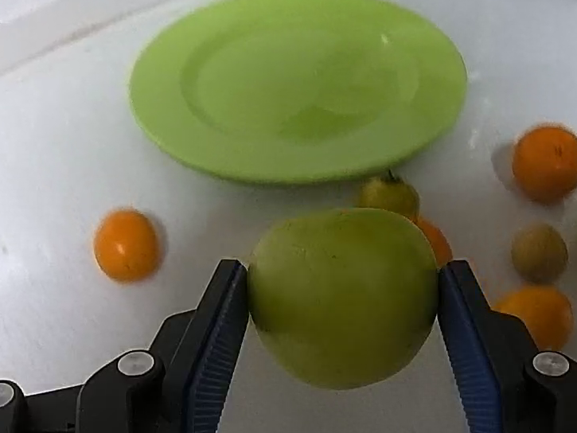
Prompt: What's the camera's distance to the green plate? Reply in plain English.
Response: Maybe 318 mm.

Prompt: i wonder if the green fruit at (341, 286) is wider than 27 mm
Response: yes

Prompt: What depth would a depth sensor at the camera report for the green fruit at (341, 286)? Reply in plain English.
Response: Maybe 102 mm.

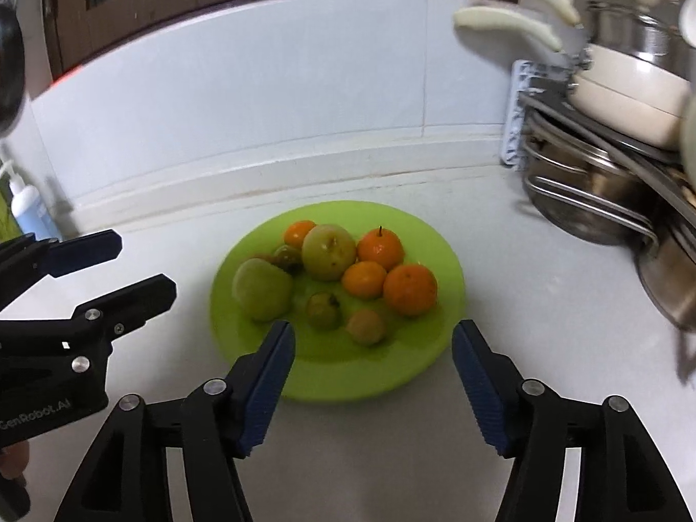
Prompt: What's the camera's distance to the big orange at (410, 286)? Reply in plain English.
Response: Maybe 226 mm.

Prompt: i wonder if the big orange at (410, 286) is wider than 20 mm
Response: yes

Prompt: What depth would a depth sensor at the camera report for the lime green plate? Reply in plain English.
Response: Maybe 207 mm.

